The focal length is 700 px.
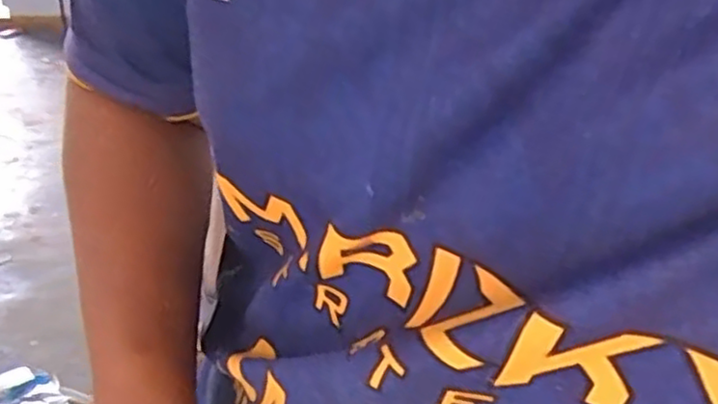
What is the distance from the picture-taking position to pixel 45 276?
1865mm

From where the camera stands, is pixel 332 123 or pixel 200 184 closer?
pixel 332 123

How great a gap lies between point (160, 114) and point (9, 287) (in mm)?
1685

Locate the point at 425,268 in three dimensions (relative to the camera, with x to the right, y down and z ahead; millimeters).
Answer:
(20, 21, 221)

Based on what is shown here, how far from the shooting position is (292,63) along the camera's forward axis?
0.206 metres

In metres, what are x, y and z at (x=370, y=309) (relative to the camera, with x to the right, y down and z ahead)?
(0.003, 0.038, 0.244)

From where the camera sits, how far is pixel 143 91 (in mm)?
349

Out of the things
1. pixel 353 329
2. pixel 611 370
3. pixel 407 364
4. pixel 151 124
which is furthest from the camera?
pixel 151 124

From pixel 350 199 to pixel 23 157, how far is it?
2.664 m

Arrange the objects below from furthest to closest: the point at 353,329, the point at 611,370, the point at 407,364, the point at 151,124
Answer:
the point at 151,124, the point at 353,329, the point at 407,364, the point at 611,370

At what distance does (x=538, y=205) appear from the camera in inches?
7.44

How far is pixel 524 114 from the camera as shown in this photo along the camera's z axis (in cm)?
18.4

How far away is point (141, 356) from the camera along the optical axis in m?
0.293

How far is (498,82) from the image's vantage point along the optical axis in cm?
17.5

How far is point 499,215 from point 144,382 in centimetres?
17.5

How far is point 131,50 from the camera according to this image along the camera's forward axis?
0.327 metres

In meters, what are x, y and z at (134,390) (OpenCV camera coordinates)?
(-0.097, 0.082, 0.287)

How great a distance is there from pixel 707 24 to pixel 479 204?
2.77 inches

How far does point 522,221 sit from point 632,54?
0.050m

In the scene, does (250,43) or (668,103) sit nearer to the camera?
(668,103)

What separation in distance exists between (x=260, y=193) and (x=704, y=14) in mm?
144

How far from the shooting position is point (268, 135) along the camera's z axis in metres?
0.220
